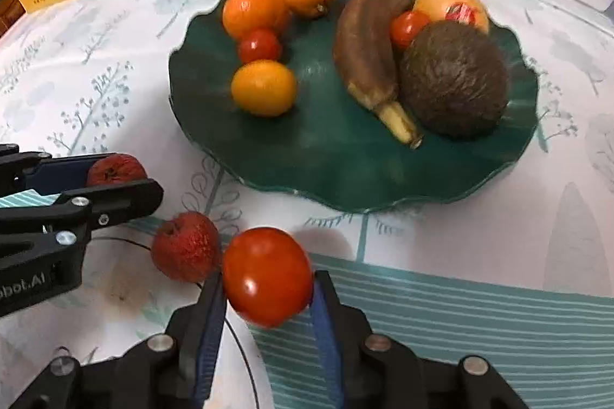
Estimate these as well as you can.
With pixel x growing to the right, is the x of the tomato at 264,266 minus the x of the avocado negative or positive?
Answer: Negative
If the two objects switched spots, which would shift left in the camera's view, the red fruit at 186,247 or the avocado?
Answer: The avocado
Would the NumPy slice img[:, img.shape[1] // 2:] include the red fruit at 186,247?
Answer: No
